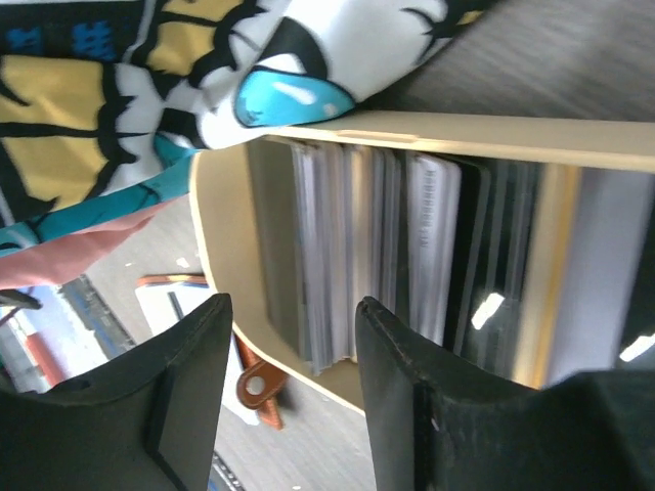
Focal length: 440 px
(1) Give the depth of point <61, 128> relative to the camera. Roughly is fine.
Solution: 0.12 m.
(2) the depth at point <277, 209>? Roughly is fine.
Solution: 0.18 m.
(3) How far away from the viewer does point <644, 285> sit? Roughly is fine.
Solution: 0.12 m.
